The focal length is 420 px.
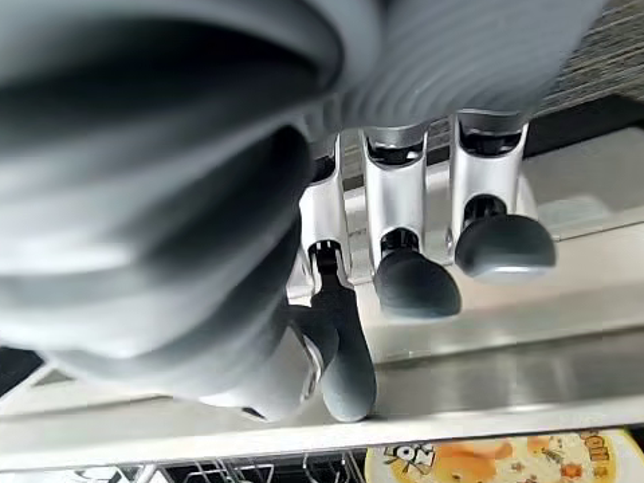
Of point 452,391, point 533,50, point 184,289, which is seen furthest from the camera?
point 452,391

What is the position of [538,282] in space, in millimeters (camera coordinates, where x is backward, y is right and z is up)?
(-136, 70, -13)

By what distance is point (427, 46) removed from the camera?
8.2 centimetres

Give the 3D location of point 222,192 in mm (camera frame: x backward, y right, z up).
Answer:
(-65, -15, 7)

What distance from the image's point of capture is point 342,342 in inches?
4.57

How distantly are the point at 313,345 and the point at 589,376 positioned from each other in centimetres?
7.1

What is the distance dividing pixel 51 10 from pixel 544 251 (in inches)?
4.04

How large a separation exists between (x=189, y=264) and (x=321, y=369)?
53mm

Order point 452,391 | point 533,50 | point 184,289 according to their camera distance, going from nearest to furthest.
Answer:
1. point 184,289
2. point 533,50
3. point 452,391

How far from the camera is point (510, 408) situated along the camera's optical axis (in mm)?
110

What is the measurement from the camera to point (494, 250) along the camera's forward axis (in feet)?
0.343

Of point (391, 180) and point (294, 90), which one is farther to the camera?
point (391, 180)

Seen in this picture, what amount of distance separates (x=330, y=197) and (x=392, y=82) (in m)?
0.050

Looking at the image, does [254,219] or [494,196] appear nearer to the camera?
[254,219]

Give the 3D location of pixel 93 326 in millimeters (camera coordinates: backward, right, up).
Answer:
(-62, -33, -12)

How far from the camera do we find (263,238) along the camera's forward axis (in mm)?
71

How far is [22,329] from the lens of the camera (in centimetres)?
6.1

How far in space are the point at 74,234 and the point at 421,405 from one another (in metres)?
0.100

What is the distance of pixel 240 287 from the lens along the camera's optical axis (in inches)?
2.84

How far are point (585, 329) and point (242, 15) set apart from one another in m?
0.120

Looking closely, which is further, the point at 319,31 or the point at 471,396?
the point at 471,396

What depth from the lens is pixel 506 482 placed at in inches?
12.51

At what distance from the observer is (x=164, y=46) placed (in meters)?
0.054
